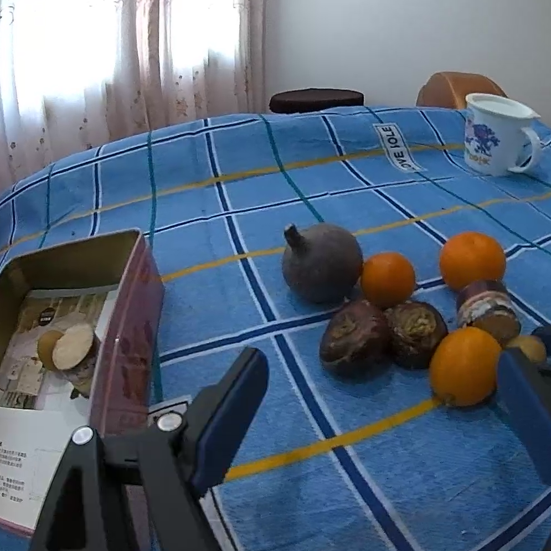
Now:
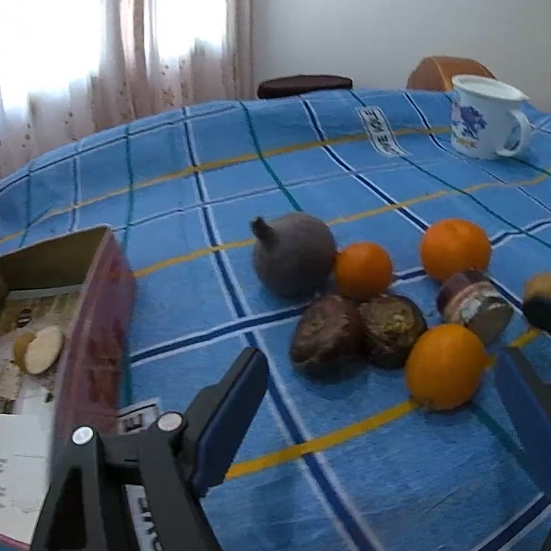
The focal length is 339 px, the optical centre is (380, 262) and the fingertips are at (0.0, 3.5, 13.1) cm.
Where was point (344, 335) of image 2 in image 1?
[373, 337]
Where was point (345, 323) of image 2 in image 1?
[374, 325]
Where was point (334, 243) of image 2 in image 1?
[361, 253]
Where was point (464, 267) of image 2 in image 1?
[481, 277]
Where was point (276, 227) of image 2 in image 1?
[307, 236]
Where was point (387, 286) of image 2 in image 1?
[410, 294]
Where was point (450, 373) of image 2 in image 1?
[470, 373]
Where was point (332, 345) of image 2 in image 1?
[362, 345]
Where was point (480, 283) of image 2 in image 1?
[495, 293]
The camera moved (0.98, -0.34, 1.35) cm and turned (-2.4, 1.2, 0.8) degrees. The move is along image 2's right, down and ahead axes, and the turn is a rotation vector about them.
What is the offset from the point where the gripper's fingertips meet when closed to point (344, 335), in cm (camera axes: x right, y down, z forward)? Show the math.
Same point in image 1: (373, 337)
Lens distortion: small
Without the rotation = (373, 337) rotated by (2.4, -1.2, -0.8) degrees = (367, 322)
Disparity in x = 367 - 344 = 23 px
Pixels from centre = 367 - 380 = -13 px
Depth = (focal length · move right - pixels from centre · move ahead) / disparity = (339 · 0.98 - (-13) · 1.35) / 23 = (332.22 - (-17.55)) / 23 = 349.77 / 23 = 15.2 cm
Right of the camera = (x - centre x) · depth / focal length = (344 - 380) · 15.2 / 339 = -1.6 cm
Down from the camera = (y - centre y) · depth / focal length = (335 - 262) · 15.2 / 339 = 3.3 cm
Offset = (right, down, depth) - fingertips = (-1.6, 3.3, 15.2) - (0.0, 3.5, 13.1) = (-1.6, -0.2, 2.1) cm
Is that point where the fingertips would close? no
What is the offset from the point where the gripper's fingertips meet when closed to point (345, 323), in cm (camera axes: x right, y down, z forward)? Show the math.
Same point in image 1: (374, 325)
Lens distortion: small
Without the rotation = (374, 325) rotated by (2.4, -1.2, -0.8) degrees = (368, 311)
Disparity in x = 368 - 345 = 23 px
Pixels from centre = 368 - 380 = -12 px
Depth = (focal length · move right - pixels from centre · move ahead) / disparity = (339 · 0.98 - (-12) · 1.35) / 23 = (332.22 - (-16.2)) / 23 = 348.42 / 23 = 15.1 cm
Right of the camera = (x - centre x) · depth / focal length = (345 - 380) · 15.1 / 339 = -1.6 cm
Down from the camera = (y - centre y) · depth / focal length = (323 - 262) · 15.1 / 339 = 2.7 cm
Offset = (right, down, depth) - fingertips = (-1.6, 2.7, 15.1) - (0.0, 3.5, 13.1) = (-1.6, -0.8, 2.0) cm
Is that point where the fingertips would close? no
